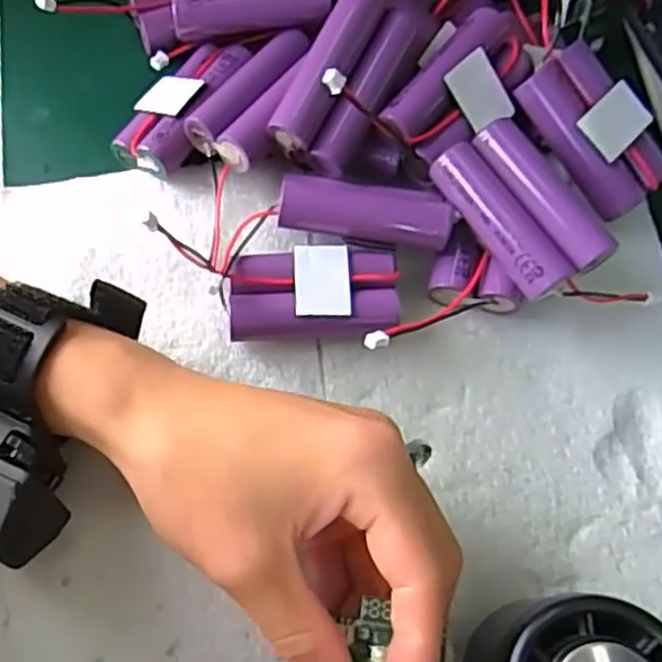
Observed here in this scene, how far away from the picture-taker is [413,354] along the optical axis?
306mm

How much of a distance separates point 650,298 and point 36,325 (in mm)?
237

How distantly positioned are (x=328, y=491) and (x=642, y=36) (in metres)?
0.26

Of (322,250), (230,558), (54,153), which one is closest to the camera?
(230,558)

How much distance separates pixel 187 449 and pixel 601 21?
28.1 centimetres

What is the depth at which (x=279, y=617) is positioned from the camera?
20.9 cm

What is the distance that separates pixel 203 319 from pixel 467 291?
10.5 cm

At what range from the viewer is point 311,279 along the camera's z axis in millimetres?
288

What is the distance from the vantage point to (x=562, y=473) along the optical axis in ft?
0.97

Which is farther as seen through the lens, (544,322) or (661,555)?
(544,322)

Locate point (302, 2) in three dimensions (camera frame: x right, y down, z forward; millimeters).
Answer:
(-14, -133, 319)

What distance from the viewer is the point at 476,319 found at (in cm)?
31.3

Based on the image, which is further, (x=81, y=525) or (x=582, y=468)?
(x=582, y=468)

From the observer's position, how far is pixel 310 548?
24.7 centimetres

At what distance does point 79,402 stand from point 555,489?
18.0 cm

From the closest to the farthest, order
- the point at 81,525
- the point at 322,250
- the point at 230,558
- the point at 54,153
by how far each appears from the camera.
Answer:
the point at 230,558, the point at 81,525, the point at 322,250, the point at 54,153

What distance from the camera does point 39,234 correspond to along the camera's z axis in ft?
1.03

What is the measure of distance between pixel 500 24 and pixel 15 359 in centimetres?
23.8

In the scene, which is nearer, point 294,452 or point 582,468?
point 294,452

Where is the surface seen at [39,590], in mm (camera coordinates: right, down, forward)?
(-106, 95, 251)

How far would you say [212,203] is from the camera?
320 mm

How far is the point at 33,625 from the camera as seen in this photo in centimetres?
24.6

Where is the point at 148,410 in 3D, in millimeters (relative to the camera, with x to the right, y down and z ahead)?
(-56, 25, 219)
